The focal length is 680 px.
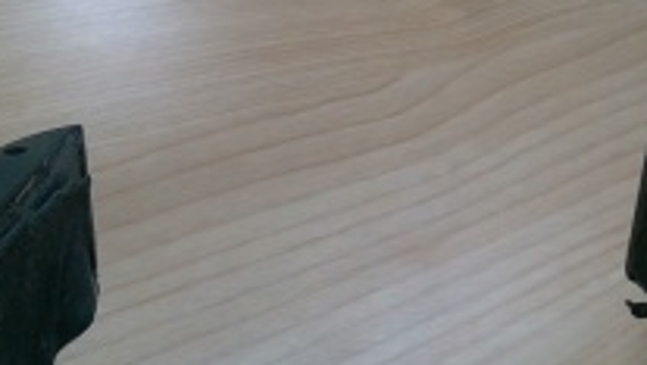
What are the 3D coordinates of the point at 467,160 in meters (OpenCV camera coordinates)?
(0.038, -0.006, 0.181)

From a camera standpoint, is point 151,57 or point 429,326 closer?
point 429,326

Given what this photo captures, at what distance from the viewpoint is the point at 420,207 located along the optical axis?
168 millimetres

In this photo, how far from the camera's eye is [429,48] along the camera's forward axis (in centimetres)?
20.9

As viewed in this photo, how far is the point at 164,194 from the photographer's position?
15.4 cm

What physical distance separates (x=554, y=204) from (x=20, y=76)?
5.52 inches

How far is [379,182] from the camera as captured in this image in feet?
0.56

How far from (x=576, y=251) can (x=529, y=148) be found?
3.3 centimetres

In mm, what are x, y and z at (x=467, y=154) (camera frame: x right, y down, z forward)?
(38, -8, 182)

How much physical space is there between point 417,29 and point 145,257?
0.12m

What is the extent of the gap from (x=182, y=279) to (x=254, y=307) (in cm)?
1.6

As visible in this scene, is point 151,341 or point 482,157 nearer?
point 151,341

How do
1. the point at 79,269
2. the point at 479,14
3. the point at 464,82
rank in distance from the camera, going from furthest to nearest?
the point at 479,14
the point at 464,82
the point at 79,269

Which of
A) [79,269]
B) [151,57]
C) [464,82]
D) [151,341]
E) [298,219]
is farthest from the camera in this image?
[464,82]

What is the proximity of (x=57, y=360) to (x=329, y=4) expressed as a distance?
135 millimetres

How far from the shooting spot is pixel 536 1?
0.780 feet

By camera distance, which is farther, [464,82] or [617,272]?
[464,82]

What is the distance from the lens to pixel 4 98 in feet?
0.53

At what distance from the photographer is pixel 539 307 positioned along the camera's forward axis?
156 mm

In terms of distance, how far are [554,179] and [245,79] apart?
0.286 feet

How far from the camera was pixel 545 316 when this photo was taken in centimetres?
15.5

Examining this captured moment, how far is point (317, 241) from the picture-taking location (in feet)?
0.51

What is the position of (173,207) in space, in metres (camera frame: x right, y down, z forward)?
(-0.034, 0.006, 0.153)
